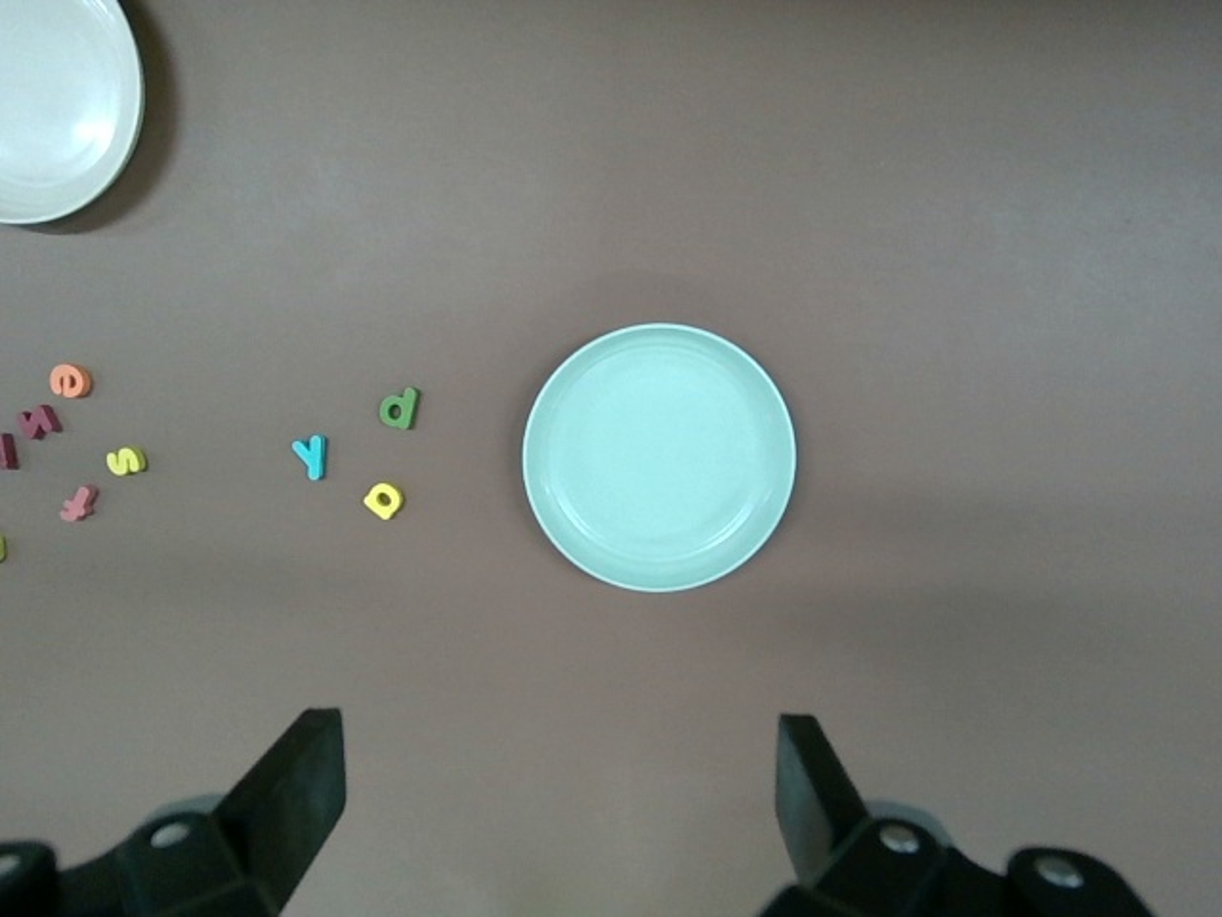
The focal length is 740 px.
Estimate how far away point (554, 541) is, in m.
0.55
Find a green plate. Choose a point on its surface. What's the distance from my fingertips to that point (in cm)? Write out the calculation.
Where the fingertips would meet: pixel (567, 730), depth: about 16.4 cm
Green plate: pixel (659, 457), depth: about 56.0 cm
Ahead = object depth - fingertip depth = 56.0 - 16.4 = 39.6 cm
Right of the fingertips: about 4.4 cm
Down from the fingertips: about -6.3 cm
Total distance = sqrt(ahead^2 + right^2 + down^2) = sqrt(39.6^2 + 4.4^2 + (-6.3)^2) = 40.3 cm
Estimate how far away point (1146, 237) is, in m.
0.53
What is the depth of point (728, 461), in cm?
55.9
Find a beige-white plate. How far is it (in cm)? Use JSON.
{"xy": [58, 98], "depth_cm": 52.8}
